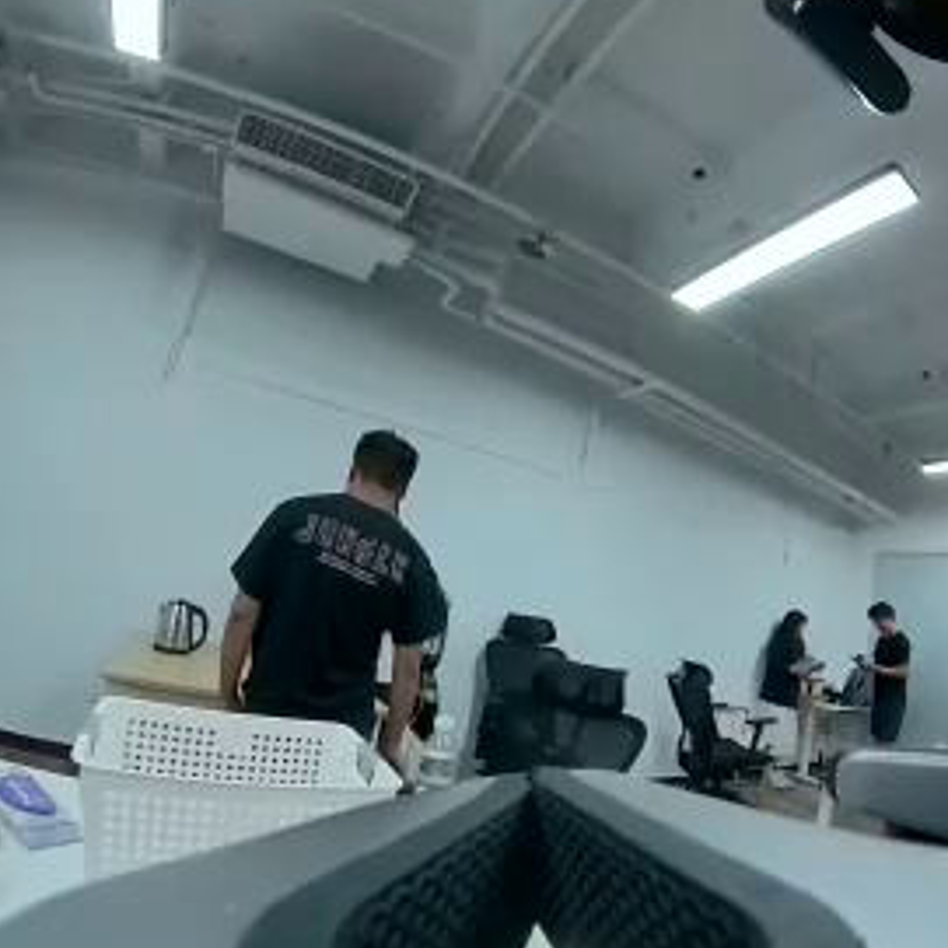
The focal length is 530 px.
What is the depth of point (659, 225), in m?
3.131
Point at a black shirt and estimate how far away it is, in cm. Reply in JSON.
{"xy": [330, 599], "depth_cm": 127.9}
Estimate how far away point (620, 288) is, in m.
3.442
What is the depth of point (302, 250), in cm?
262.0
